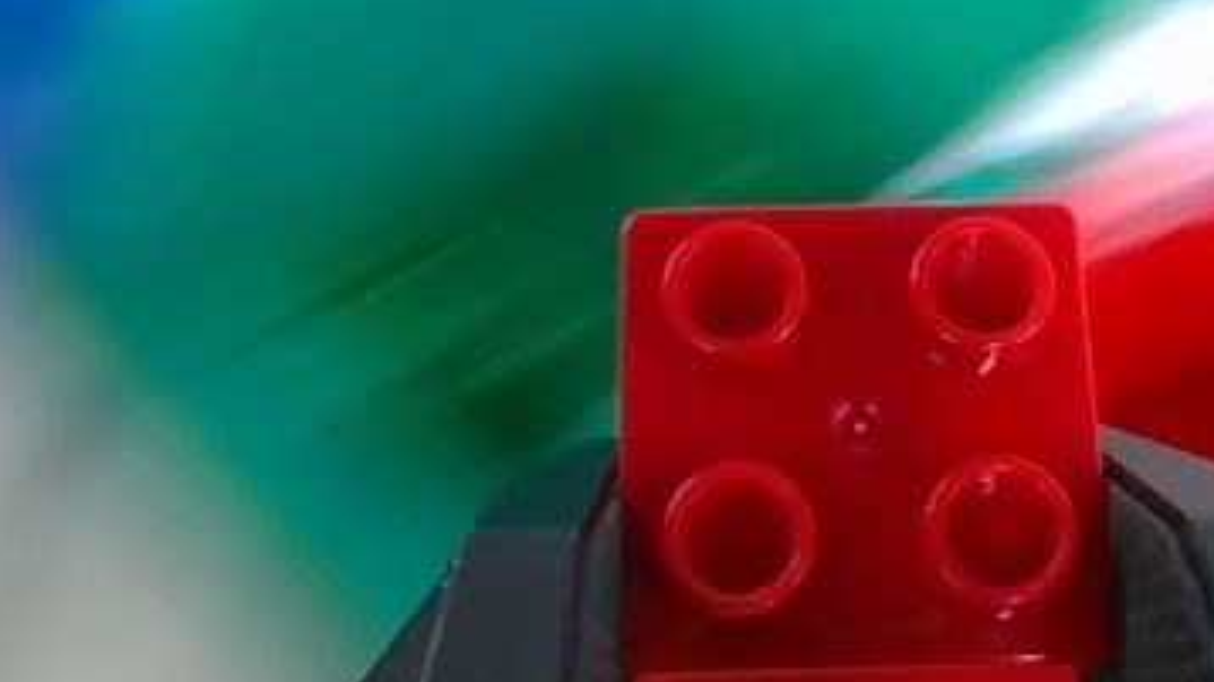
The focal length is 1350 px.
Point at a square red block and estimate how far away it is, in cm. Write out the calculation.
Position in the image: (856, 385)
Edge pixels: (620, 453), (1095, 440)
Apparent span = √((1095 - 620)² + (453 - 440)²) = 475 px
Real span ≈ 3.1 cm
Distance from the camera = focal length · real span / apparent span = 1350 · 3.1 / 475 = 8.8 cm
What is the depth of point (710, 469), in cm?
8.5
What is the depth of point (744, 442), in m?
0.088
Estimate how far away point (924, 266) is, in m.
0.089
